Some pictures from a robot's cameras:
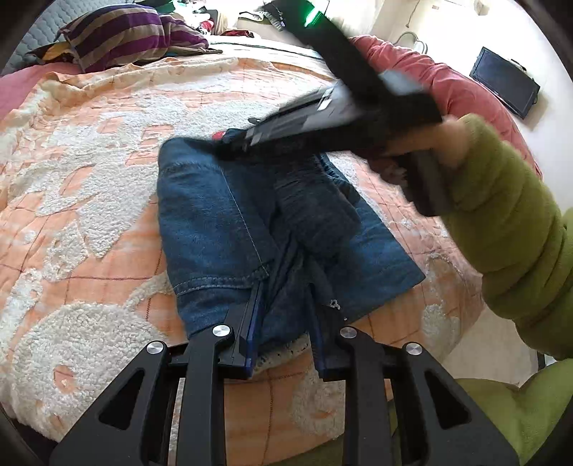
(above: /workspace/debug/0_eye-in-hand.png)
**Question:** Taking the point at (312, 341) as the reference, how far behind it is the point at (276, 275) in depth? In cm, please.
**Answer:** 3.6

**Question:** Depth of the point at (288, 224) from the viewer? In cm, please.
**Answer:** 13.6

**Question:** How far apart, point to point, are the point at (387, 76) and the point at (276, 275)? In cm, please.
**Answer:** 12.6

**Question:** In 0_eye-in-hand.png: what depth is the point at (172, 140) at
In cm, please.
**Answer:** 16.3

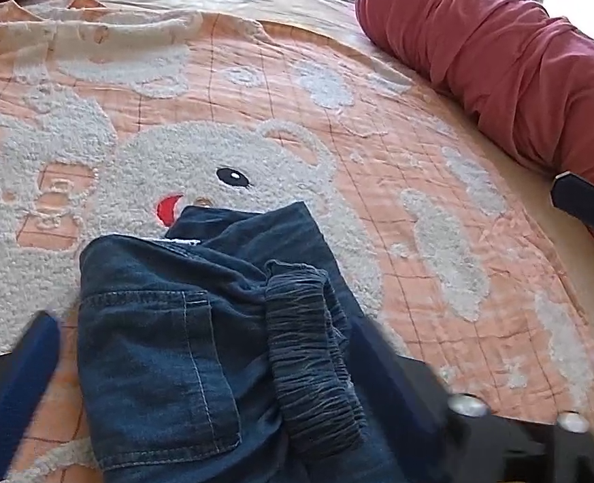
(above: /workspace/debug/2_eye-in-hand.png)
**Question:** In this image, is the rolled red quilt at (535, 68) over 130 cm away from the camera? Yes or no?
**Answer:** no

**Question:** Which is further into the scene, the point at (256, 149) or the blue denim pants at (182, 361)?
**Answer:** point at (256, 149)

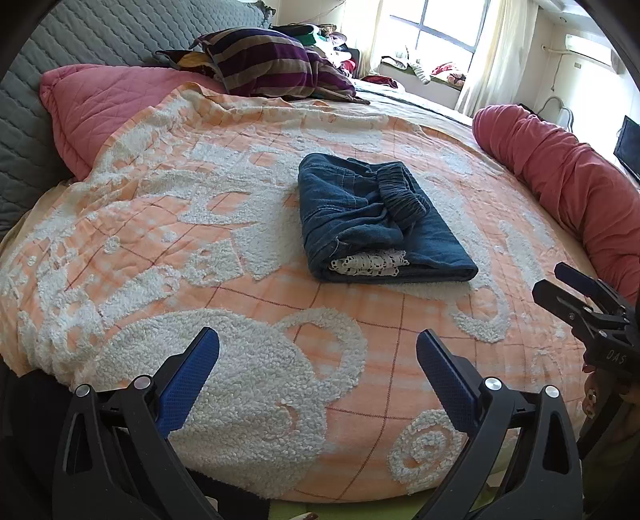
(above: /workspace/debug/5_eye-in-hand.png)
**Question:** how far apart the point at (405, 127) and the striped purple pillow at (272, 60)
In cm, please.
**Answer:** 42.9

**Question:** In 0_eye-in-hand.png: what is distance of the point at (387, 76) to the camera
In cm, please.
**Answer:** 8.5

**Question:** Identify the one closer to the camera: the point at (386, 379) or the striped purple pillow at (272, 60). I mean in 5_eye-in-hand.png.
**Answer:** point at (386, 379)

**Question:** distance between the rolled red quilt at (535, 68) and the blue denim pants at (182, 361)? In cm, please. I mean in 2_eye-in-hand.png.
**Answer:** 74.1

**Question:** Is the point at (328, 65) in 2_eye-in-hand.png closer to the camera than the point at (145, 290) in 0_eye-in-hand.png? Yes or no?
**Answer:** no

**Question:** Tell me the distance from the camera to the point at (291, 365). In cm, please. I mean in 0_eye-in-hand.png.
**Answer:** 12.3

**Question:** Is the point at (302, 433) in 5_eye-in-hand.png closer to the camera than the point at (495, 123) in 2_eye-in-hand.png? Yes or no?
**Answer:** yes

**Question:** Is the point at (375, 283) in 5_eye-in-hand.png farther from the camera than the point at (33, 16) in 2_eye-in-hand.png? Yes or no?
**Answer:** no

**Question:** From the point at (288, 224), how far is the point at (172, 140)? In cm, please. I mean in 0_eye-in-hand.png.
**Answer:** 13.1

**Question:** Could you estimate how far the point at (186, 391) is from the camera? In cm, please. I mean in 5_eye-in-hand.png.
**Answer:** 7.4

